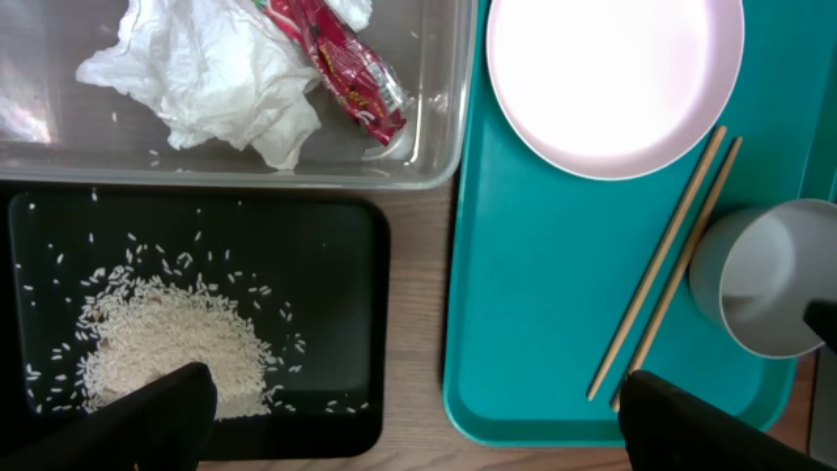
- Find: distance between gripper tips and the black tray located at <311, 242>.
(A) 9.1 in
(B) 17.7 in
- (A) 9.1 in
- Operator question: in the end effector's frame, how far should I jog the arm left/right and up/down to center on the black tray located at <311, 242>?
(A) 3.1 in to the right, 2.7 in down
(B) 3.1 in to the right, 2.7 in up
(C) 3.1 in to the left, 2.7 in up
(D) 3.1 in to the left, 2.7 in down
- (D) 3.1 in to the left, 2.7 in down
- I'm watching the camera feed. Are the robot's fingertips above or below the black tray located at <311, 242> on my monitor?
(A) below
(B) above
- (A) below
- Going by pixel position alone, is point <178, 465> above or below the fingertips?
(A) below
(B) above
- (A) below
